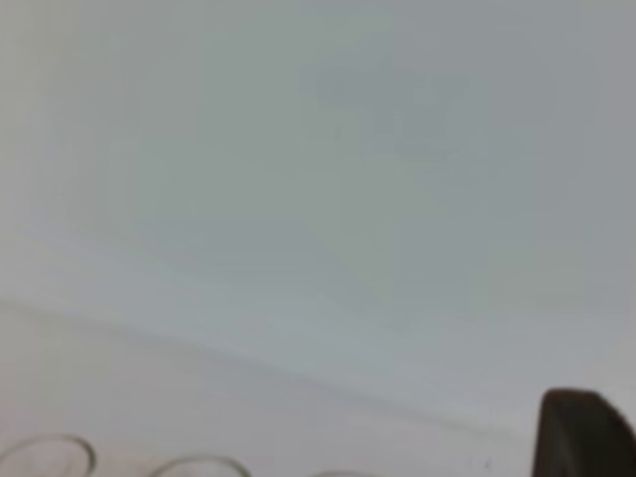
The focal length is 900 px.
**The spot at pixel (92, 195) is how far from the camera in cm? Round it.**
The camera is 41 centimetres from the spot at pixel (92, 195).

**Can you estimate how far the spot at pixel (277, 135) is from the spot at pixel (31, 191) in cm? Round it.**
I get 14 centimetres.

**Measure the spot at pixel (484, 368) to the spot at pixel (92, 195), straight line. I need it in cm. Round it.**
approx 19 centimetres

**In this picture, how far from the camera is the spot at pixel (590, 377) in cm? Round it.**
Depth: 36 centimetres.

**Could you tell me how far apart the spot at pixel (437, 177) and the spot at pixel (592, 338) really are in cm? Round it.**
My estimate is 8 centimetres.

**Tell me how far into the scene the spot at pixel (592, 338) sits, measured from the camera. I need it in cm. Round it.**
The spot at pixel (592, 338) sits about 35 centimetres away.

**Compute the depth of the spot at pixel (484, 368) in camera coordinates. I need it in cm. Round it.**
Estimated at 37 centimetres.

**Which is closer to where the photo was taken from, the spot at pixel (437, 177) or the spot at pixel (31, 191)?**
Going with the spot at pixel (437, 177).

